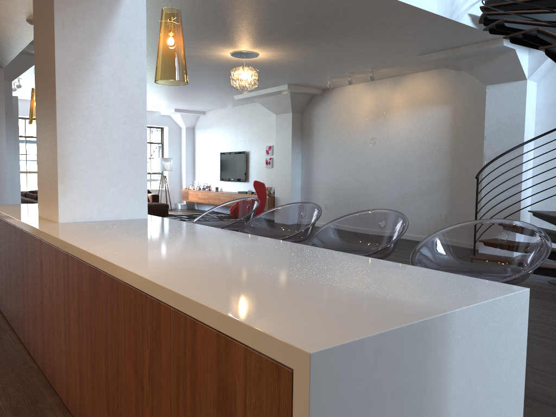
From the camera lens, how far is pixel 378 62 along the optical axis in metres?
7.80

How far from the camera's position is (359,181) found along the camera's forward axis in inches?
383

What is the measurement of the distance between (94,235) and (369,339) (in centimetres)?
191

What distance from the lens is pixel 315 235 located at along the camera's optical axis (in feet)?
8.41

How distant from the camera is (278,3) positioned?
5.12m

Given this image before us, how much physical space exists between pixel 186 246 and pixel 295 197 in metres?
8.94

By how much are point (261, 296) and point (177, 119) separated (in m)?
14.2

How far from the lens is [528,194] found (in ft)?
23.0

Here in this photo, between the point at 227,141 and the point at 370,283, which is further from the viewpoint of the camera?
the point at 227,141

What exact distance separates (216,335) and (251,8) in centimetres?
479

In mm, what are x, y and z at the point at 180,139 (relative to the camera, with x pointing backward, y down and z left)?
(-15205, -2169, 3078)

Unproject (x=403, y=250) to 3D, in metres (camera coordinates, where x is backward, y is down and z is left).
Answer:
(-7.55, 0.66, -1.97)

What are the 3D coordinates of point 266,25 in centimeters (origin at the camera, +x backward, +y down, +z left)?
(-588, -224, 14)

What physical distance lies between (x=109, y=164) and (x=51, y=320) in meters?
1.12

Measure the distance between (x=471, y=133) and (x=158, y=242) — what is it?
22.2ft

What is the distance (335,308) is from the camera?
48.4 inches

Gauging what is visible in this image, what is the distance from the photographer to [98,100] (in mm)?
3201

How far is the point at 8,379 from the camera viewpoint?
2.76m

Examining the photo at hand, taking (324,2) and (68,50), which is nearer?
(68,50)

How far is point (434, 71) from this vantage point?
829cm

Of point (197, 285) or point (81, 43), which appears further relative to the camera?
point (81, 43)

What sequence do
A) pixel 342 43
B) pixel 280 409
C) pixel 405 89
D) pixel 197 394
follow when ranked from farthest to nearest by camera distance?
pixel 405 89 → pixel 342 43 → pixel 197 394 → pixel 280 409

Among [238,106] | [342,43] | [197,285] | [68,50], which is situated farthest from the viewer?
[238,106]
